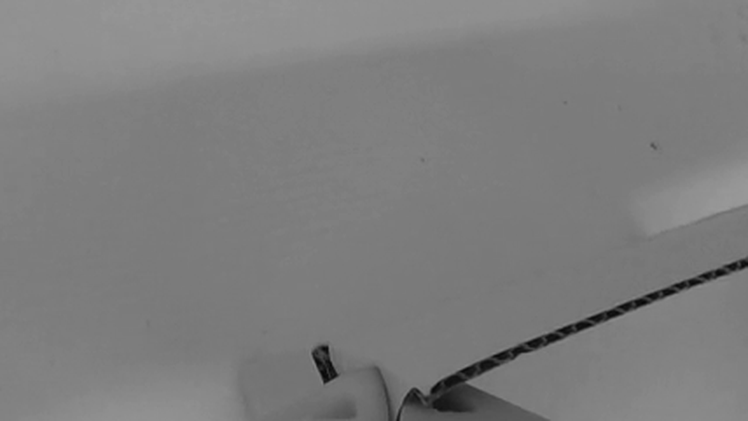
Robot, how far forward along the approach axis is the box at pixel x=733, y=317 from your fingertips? Roughly 4.0 centimeters.
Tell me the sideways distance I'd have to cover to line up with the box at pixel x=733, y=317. 6.8 centimeters to the right.
